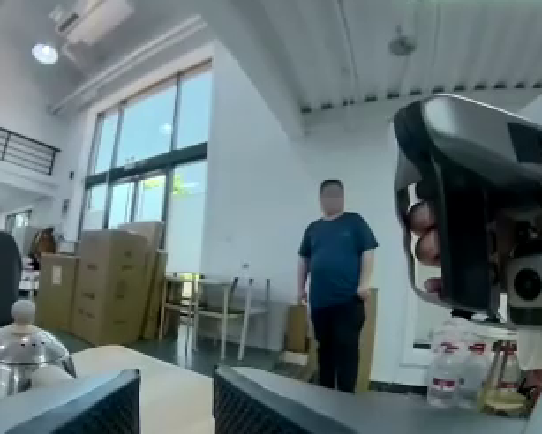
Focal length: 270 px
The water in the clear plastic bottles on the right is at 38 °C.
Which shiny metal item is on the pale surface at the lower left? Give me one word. Kettle
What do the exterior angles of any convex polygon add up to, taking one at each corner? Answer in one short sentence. They always add up to 360 degrees.
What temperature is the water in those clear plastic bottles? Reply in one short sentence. The water in the bottles is at 38 °C.
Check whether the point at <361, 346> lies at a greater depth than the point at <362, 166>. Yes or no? no
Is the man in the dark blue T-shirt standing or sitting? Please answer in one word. Standing
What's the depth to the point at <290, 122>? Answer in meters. 3.00
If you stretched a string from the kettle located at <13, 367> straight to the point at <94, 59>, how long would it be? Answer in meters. 6.61
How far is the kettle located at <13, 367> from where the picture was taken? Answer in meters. 0.13
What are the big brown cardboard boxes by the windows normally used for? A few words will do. Packing and shipping goods
